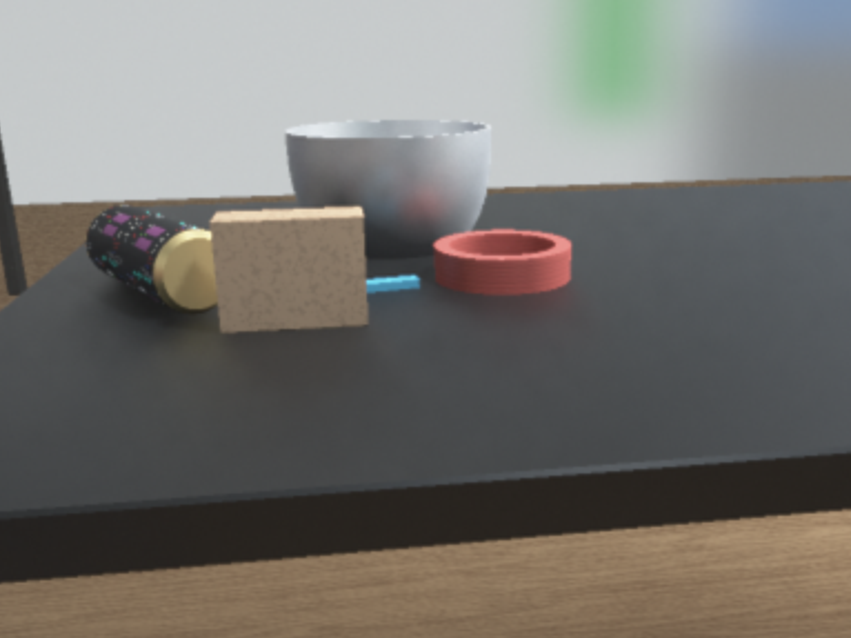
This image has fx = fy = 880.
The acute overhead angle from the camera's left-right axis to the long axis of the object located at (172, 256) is 52°.
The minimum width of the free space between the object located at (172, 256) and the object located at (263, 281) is 0.019 metres.
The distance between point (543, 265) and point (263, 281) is 0.188 metres.
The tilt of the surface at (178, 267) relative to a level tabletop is 90°.
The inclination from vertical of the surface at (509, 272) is 1°.
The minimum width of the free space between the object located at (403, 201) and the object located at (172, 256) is 0.107 metres.
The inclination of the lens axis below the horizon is 17°.
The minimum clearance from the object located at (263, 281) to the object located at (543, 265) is 0.075 metres.
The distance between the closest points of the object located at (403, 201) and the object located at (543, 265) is 0.024 metres.
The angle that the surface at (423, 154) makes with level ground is 89°.
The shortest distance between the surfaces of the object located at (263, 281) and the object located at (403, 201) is 0.122 metres.
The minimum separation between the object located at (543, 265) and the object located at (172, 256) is 0.138 metres.
